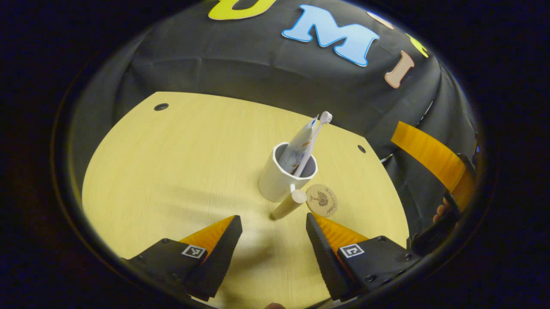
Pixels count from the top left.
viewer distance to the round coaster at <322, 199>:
12.8 in
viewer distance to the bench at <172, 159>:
10.1 in
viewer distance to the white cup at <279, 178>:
8.5 in
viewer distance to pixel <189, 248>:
2.4 in
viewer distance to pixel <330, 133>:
23.5 in
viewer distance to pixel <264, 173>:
9.7 in
